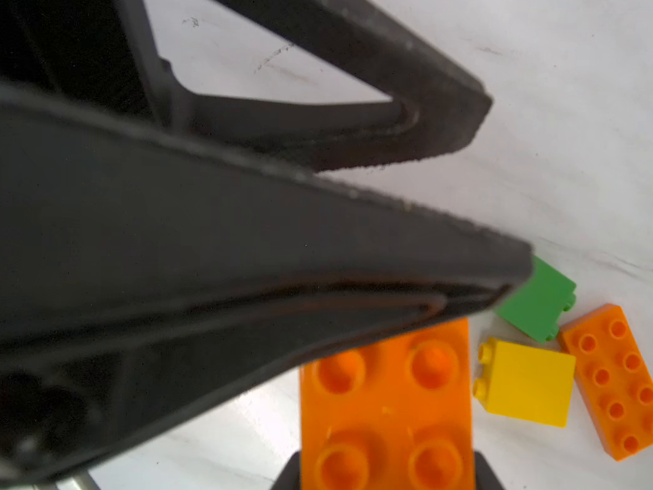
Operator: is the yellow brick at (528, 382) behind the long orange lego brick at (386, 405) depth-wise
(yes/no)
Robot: yes
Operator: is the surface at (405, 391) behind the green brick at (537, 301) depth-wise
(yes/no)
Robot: no
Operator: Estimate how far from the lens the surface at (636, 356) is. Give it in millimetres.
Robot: Depth: 178mm.
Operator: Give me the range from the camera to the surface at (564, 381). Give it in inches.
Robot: About 7.1in from the camera.
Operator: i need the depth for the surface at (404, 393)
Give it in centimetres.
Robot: Approximately 7.8cm.
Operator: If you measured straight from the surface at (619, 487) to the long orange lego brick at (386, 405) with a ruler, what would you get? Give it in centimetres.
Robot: I get 19.5cm.
